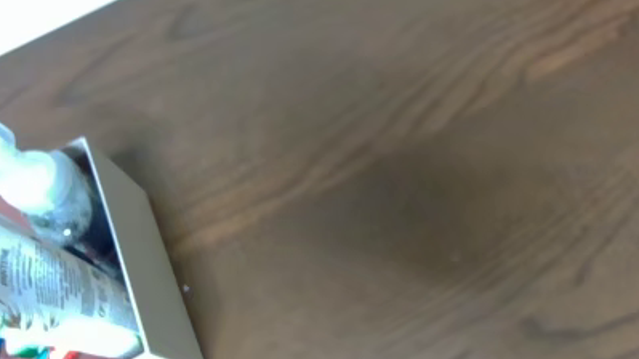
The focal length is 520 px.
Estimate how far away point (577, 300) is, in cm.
39.2
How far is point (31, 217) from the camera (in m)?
0.36
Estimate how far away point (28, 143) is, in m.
0.52
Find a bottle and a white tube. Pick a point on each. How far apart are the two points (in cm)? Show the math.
Bottle: pixel (47, 186), depth ≈ 34.5 cm
White tube: pixel (7, 287), depth ≈ 26.5 cm
Offset in the image plane ≈ 6.7 cm
Depth offset = 34.5 − 26.5 = 8.0 cm
Total distance = √(offset in the image plane² + depth offset²) = √(6.7² + 8.0²) = 10.4 cm
